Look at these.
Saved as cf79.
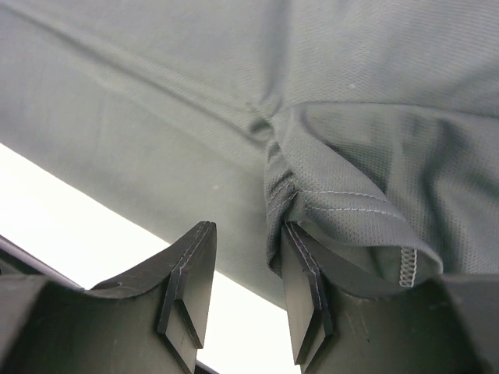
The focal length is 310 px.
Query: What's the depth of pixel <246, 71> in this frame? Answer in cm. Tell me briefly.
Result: Roughly 15.5 centimeters.
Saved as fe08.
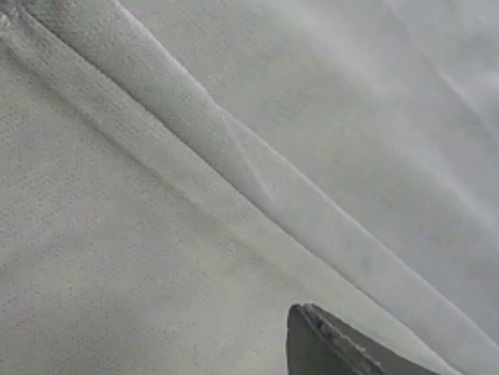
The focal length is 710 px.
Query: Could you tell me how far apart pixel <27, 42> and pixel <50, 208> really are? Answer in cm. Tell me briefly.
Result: Somewhere around 4.0 centimeters.
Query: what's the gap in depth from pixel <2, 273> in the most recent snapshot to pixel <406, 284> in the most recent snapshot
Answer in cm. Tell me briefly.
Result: by 12.2 centimeters
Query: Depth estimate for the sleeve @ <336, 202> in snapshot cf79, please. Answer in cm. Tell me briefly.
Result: 12.9 centimeters from the camera.
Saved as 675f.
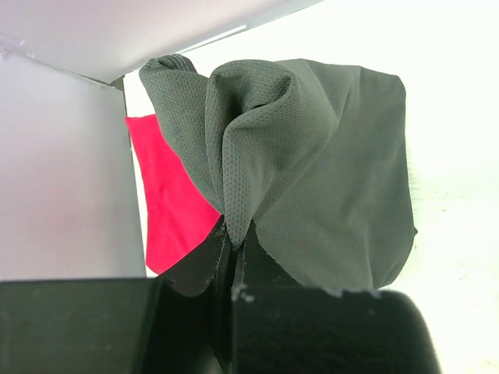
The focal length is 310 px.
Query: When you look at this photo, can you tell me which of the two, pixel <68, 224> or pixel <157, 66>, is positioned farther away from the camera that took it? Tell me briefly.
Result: It's pixel <68, 224>.
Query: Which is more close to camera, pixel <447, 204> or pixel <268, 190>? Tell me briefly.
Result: Pixel <268, 190> is closer.
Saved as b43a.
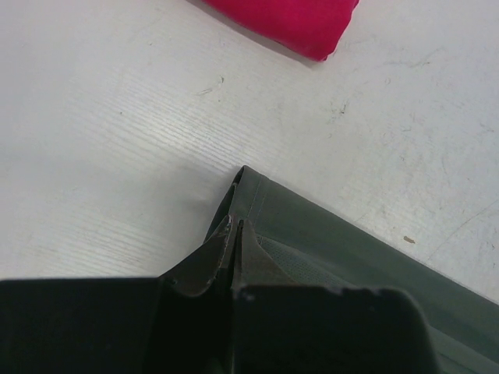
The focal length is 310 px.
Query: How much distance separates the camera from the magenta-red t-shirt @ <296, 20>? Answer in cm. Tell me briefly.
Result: 19.7 centimeters or so.
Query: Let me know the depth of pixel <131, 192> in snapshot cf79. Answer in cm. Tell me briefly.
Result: Its depth is about 21.2 centimeters.
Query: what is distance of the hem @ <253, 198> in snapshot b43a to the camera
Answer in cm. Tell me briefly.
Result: Roughly 22.6 centimeters.
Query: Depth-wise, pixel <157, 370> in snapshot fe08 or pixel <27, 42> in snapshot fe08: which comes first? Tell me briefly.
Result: Pixel <27, 42> in snapshot fe08 is in front.
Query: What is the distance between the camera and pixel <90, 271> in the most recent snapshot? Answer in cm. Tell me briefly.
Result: I'd say 21.0 centimeters.
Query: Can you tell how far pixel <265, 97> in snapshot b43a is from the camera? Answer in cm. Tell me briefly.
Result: Estimated at 22.6 centimeters.
